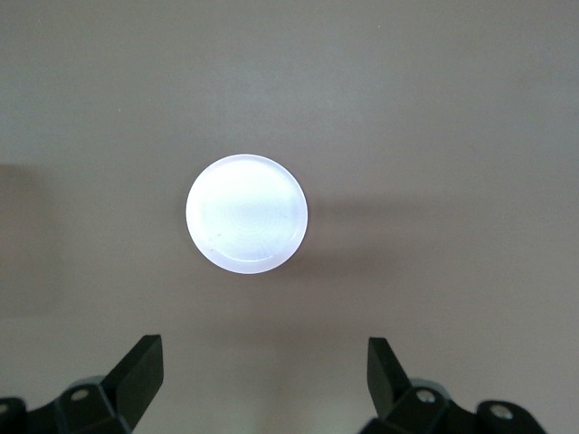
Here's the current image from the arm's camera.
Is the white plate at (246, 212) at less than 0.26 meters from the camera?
Nope.
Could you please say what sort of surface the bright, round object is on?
The bright, round object is on a plain greyish surface.
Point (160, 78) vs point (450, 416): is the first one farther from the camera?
Yep.
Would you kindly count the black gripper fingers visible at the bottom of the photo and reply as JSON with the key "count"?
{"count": 2}
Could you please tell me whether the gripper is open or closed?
The gripper is open.
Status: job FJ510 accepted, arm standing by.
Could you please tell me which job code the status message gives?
The job code is FJ510.
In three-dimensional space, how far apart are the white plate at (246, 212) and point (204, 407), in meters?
0.365
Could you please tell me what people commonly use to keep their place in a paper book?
A bookmark
